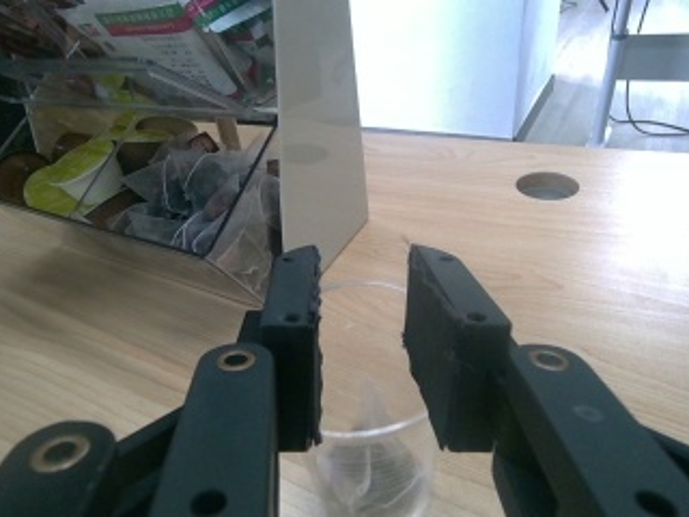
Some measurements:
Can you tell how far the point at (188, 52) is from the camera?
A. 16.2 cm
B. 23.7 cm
B.
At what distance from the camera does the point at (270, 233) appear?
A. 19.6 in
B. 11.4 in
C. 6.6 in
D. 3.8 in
B.
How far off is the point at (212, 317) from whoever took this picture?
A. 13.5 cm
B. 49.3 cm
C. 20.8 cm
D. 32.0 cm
D.
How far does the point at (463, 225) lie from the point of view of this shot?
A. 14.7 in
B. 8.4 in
A.
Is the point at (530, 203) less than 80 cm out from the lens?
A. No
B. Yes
B.
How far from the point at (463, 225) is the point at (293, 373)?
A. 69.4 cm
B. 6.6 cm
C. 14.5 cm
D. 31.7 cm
D.
